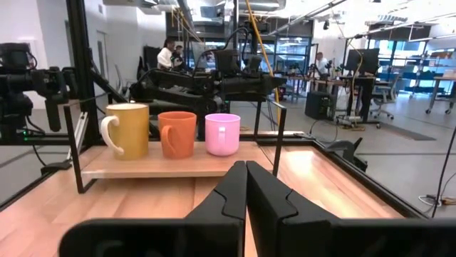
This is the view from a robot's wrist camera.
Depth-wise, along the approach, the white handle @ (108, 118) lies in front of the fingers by 35.3 cm.
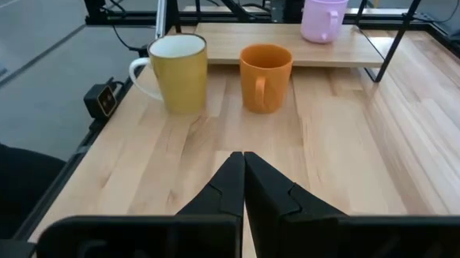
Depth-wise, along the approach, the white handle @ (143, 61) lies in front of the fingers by 32.0 cm.
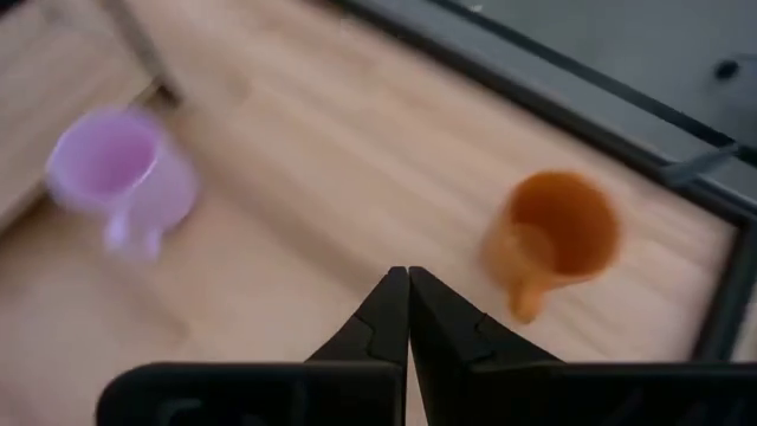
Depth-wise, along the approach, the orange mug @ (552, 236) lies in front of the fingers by 23.7 cm.
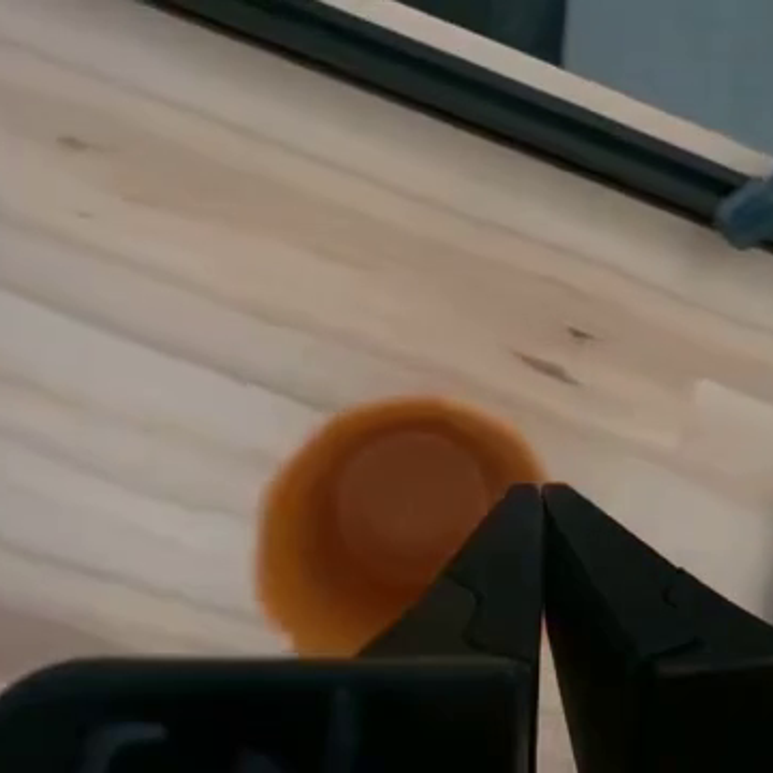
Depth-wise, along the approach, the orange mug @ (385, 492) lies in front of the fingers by 15.7 cm.
